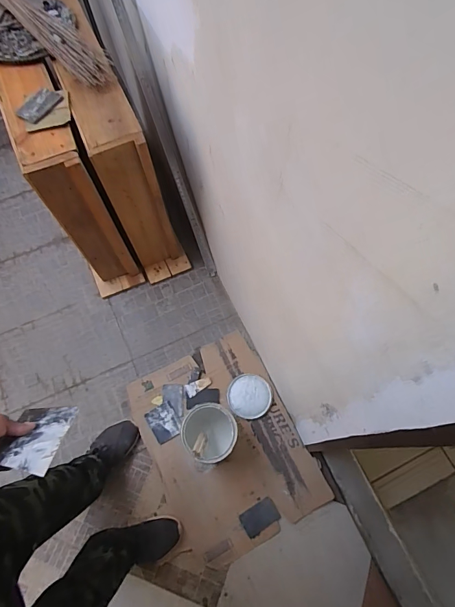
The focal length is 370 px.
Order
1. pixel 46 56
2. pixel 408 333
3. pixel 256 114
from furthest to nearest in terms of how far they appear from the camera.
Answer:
pixel 46 56 → pixel 256 114 → pixel 408 333

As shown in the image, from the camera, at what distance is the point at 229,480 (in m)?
1.296

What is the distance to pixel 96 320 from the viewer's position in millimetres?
1534

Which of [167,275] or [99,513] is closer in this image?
[99,513]

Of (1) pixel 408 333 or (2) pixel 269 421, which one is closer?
(1) pixel 408 333

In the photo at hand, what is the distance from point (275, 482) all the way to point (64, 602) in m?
0.710

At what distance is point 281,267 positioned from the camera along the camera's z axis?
3.526ft

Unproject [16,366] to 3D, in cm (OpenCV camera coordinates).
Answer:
(-84.0, 25.2, 148.9)

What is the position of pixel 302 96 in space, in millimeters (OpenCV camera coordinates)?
(178, -493, 890)

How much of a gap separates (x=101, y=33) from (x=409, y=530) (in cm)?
239.8

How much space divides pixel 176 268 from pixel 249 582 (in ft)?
3.777

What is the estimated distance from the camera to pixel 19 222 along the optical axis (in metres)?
1.726

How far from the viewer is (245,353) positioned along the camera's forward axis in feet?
4.729

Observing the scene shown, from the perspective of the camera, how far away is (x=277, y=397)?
1366 mm

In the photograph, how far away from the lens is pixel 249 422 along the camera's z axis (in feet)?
4.457

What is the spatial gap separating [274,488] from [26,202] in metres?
1.632

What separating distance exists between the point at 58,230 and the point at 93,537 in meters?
1.243

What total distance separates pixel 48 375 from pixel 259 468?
2.865 feet

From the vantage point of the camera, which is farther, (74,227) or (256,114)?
(74,227)

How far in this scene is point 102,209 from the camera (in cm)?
114.1

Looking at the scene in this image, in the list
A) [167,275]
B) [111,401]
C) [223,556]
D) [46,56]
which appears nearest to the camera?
[46,56]

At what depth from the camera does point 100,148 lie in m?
0.961

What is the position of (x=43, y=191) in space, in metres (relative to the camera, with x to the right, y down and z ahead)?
(-0.493, -0.300, 1.003)
